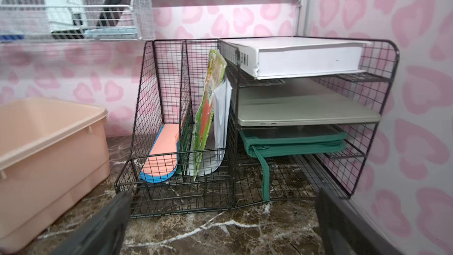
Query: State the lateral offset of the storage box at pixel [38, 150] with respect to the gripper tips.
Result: Left by 254 mm
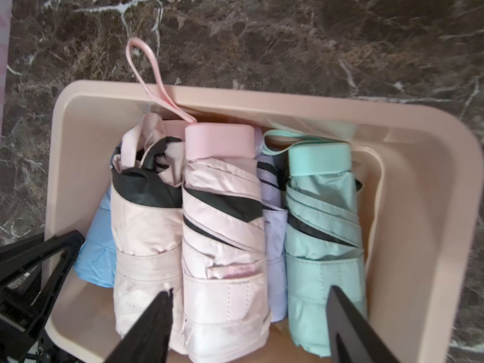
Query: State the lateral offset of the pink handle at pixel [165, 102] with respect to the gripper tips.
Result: Left by 56 mm
